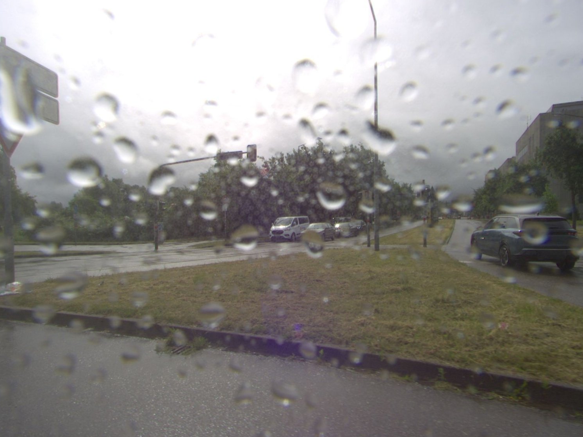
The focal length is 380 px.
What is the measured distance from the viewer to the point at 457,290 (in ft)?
23.9

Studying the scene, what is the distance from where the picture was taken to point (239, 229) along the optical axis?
40.6 metres

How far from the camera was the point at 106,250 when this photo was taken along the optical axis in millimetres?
22538

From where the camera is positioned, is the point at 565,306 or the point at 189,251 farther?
the point at 189,251

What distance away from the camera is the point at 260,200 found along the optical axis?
3861 centimetres

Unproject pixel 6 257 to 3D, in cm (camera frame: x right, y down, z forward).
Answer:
(-1501, 198, 1954)

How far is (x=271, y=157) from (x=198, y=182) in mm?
10310

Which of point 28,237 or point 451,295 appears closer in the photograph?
point 451,295

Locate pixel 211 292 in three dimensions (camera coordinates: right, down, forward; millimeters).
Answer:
(-1548, 1365, 7334)

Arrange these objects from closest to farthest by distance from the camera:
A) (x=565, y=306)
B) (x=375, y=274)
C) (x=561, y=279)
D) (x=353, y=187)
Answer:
(x=565, y=306), (x=375, y=274), (x=561, y=279), (x=353, y=187)

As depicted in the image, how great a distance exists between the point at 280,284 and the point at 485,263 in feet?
30.4

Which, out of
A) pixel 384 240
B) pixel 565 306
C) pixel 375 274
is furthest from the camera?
pixel 384 240

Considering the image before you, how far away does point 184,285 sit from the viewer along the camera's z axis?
8.05m

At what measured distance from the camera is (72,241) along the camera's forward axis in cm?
3085

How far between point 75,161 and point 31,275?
18.0ft

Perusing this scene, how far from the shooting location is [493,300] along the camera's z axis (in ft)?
21.4

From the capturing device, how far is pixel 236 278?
8.71m

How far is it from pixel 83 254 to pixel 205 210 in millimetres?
17937

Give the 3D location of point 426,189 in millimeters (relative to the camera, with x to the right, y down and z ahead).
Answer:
(7052, -1466, 20426)

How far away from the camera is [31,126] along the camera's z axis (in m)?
7.85

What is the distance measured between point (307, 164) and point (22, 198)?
1464 inches

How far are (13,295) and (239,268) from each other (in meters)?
5.38

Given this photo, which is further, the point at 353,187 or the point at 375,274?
the point at 353,187
